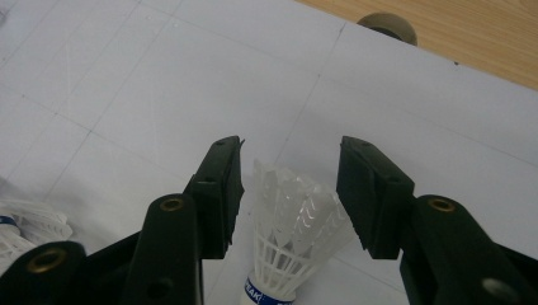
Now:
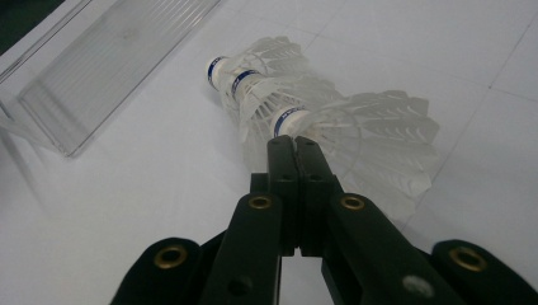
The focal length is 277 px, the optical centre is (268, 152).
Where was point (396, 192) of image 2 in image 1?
out of view
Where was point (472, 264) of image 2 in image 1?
on the gripper
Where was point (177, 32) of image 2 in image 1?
out of view
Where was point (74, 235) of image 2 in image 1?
out of view
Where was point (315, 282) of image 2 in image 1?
out of view
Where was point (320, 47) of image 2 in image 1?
[93, 150]
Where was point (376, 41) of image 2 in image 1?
[153, 145]
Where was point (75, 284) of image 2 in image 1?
out of view
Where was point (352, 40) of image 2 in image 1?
[128, 141]
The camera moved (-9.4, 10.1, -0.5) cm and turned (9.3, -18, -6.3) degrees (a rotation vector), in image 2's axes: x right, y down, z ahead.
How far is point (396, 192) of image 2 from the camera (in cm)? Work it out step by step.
Match in image 1: out of view, so can't triangulate
Estimated depth ≈ 12.6 cm
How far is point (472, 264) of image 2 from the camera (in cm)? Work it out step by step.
Match in image 1: it moves with the camera, so can't triangulate
Estimated depth ≈ 5.5 cm
